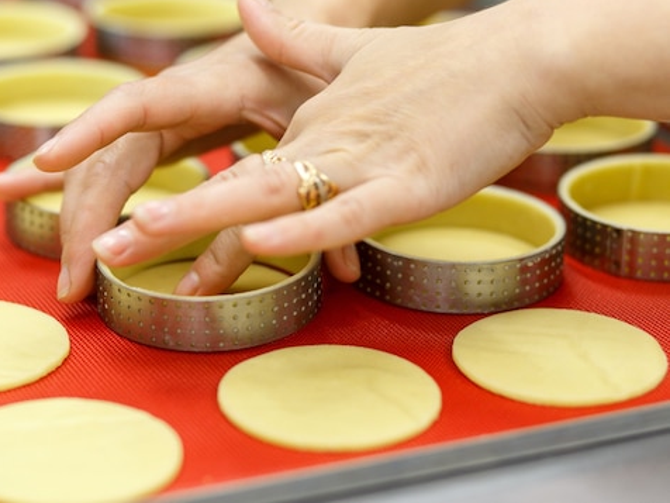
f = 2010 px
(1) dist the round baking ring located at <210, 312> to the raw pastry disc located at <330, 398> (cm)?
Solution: 6.1
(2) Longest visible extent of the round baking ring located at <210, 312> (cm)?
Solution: 8.2
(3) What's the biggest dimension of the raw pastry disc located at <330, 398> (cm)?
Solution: 7.8
